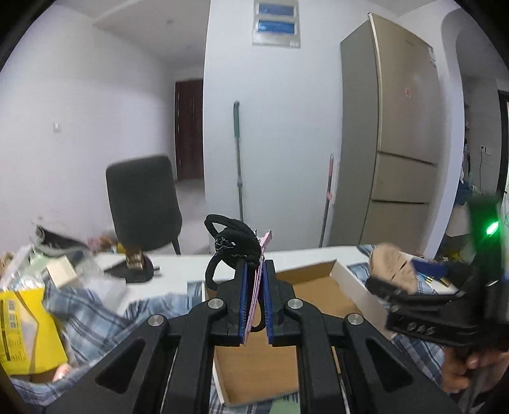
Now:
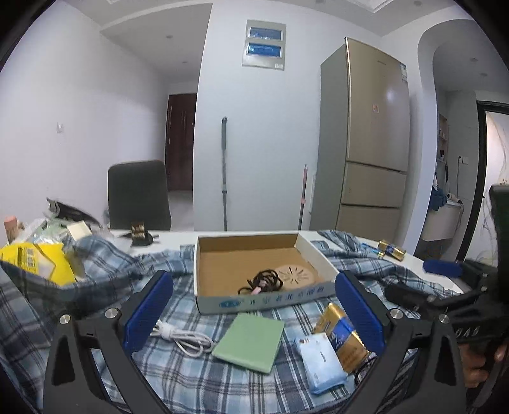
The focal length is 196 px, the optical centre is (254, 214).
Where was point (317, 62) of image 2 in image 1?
[336, 40]
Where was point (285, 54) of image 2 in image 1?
[300, 31]
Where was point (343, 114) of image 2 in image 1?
[371, 97]
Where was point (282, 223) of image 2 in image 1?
[304, 216]
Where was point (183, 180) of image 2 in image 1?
[195, 168]
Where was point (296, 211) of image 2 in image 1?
[321, 206]
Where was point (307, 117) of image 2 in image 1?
[329, 101]
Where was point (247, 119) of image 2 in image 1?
[262, 103]
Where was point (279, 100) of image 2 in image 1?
[297, 81]
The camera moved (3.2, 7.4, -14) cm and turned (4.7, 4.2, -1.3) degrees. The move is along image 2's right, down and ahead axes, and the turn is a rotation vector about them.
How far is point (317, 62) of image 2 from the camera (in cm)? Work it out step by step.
In image 1: (336, 40)
Lens distortion: too large to triangulate
Depth ≈ 118.7 cm
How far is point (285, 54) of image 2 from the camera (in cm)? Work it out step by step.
In image 1: (300, 31)
Lens distortion: too large to triangulate
Depth ≈ 115.8 cm
